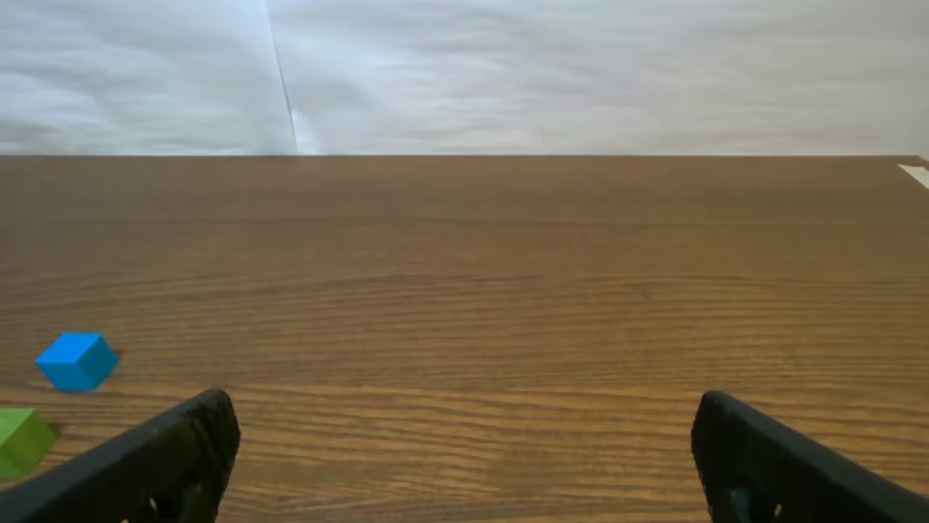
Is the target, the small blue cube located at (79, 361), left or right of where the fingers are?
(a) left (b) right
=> a
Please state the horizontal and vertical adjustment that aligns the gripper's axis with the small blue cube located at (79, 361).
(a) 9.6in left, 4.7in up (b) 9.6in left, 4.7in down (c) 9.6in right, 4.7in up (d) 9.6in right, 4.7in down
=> b
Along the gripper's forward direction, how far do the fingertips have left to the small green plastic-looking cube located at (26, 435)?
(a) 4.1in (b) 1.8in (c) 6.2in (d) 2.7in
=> a
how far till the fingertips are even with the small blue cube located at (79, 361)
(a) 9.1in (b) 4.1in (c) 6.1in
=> c
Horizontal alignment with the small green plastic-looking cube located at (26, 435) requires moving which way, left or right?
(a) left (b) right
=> a
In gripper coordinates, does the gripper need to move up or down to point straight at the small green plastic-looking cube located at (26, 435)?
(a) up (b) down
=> b
